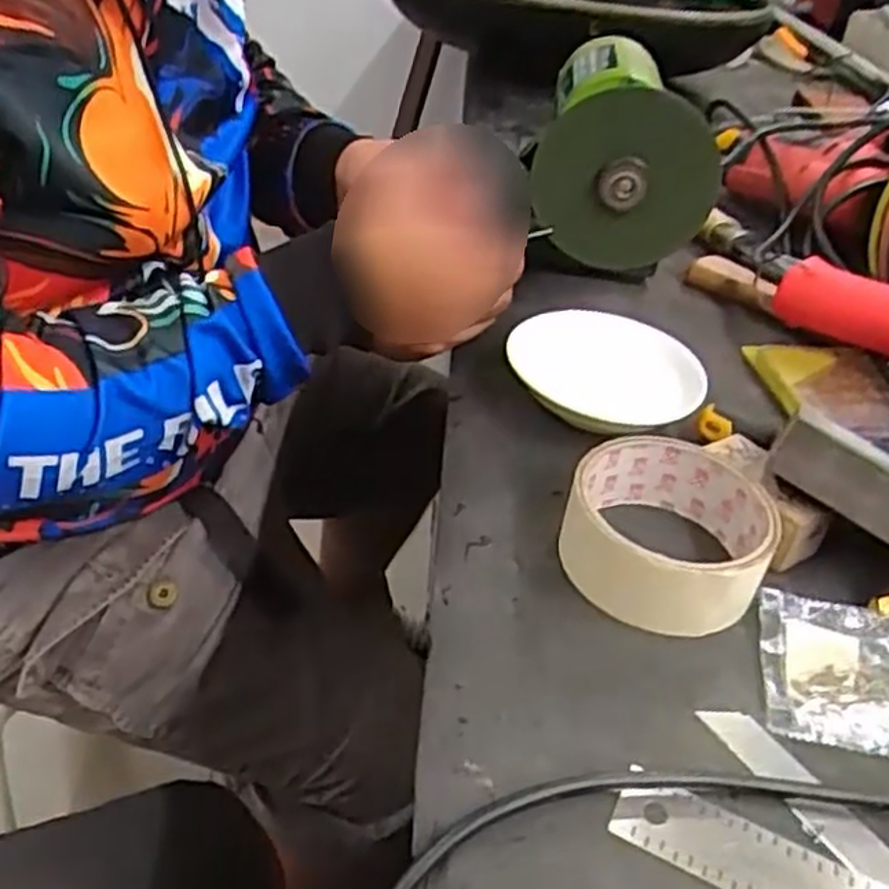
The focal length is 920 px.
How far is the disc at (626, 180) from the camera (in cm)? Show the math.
Edge pixels: (530, 176), (721, 176)
Actual size ~ 10.9 cm
Apparent size = 721 - 530 = 191 px
Depth = focal length * actual size / apparent size = 920 * 10.9 / 191 = 52.5 cm
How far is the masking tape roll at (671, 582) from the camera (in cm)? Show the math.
Edge pixels: (558, 533), (781, 533)
Actual size ~ 9.5 cm
Apparent size = 781 - 558 = 223 px
Depth = focal length * actual size / apparent size = 920 * 9.5 / 223 = 39.2 cm
